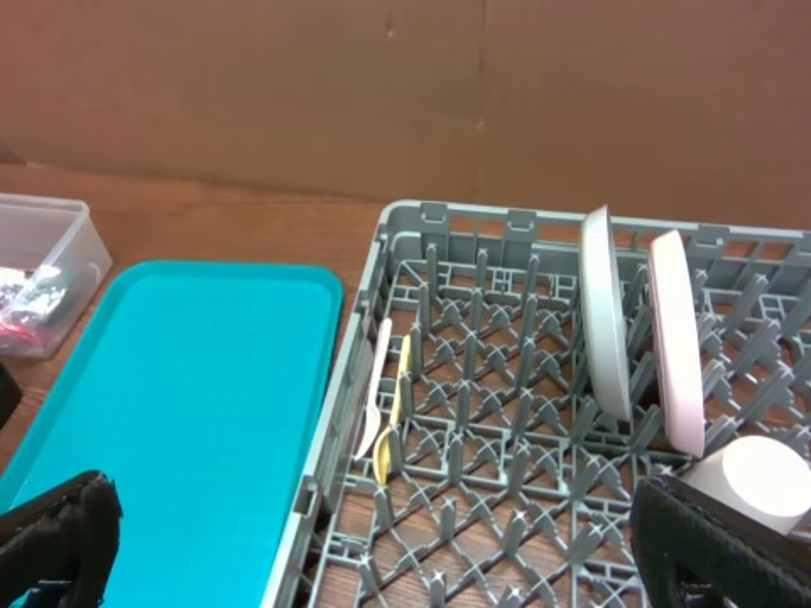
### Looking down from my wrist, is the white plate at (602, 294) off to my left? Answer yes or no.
No

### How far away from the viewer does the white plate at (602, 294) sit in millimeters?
391

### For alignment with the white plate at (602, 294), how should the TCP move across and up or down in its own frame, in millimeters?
162 right / 86 down

